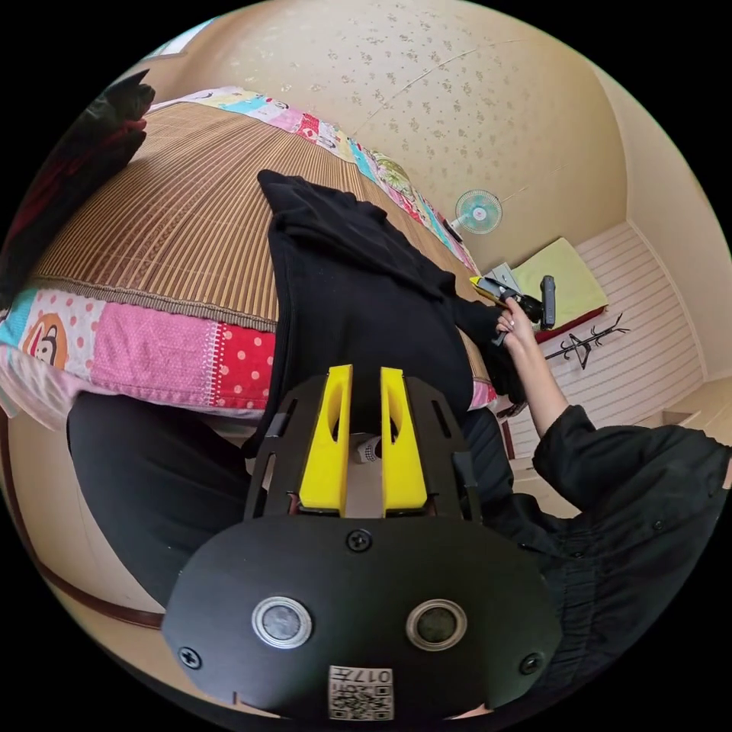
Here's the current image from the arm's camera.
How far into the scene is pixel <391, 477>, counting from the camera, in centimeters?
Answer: around 6.9 centimeters
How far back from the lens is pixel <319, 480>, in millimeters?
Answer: around 66 millimeters
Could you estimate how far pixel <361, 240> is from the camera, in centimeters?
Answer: around 34.3 centimeters
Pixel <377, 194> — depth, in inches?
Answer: around 27.5 inches
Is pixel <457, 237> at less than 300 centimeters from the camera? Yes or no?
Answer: yes
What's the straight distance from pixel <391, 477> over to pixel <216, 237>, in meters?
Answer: around 0.323 meters
